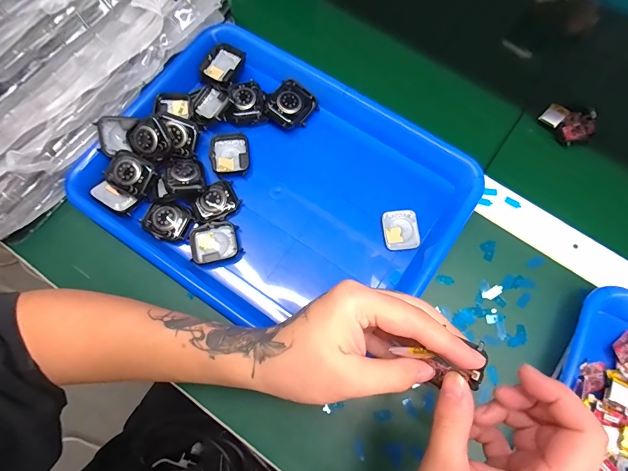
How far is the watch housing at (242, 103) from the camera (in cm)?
35.1
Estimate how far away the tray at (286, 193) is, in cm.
33.0
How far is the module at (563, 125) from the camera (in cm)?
36.3
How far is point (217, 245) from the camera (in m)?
0.319
